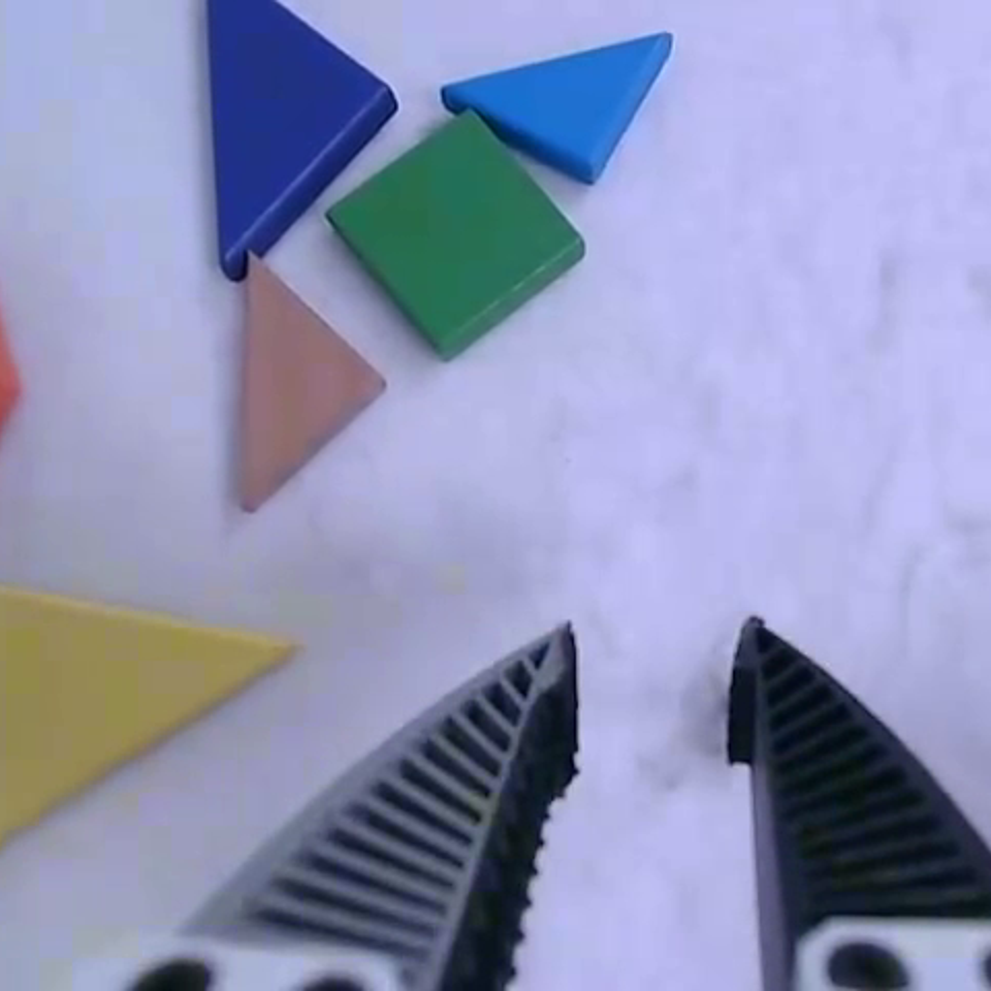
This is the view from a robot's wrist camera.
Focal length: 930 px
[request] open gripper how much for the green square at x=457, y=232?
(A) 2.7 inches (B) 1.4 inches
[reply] B
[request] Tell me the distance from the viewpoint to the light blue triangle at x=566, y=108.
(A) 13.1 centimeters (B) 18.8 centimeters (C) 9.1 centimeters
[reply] B
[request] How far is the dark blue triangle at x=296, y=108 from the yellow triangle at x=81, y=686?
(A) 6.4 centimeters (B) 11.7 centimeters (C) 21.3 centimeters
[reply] B
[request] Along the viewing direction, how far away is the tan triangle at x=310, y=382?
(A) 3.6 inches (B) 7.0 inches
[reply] B
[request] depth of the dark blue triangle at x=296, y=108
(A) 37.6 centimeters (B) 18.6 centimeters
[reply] B
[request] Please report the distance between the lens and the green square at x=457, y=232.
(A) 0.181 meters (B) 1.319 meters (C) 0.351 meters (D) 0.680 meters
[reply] A
